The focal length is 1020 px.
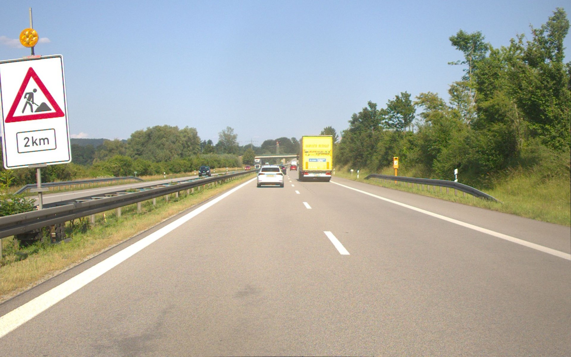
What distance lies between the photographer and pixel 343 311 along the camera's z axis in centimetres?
1033

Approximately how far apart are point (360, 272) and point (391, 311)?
3.68 metres

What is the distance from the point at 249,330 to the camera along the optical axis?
30.0ft

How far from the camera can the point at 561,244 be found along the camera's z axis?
19092mm

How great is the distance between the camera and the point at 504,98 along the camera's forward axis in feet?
180

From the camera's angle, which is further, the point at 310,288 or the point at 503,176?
the point at 503,176

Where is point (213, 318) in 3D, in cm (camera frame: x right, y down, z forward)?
(-67, 138, 986)

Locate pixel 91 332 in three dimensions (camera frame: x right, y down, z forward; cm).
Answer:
(-170, 139, 903)

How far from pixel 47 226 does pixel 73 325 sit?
7.85 m

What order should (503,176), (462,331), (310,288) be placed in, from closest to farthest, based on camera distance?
(462,331), (310,288), (503,176)

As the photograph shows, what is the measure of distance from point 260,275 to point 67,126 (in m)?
6.61

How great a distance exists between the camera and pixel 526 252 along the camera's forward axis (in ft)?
57.3

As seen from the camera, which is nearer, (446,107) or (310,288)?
(310,288)

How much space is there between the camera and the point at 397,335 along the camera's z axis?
890 centimetres

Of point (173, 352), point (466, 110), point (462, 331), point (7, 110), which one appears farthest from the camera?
point (466, 110)

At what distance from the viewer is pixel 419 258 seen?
16.3 meters

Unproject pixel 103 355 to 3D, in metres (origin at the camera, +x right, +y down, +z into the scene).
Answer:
(-1.41, 1.40, 8.00)

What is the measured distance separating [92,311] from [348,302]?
2.73 meters

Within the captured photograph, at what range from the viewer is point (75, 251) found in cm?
1675

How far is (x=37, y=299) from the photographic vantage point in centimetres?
1107

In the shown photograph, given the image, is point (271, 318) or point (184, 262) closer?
point (271, 318)

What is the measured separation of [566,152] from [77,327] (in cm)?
3915

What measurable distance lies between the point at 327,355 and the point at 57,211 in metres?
11.1
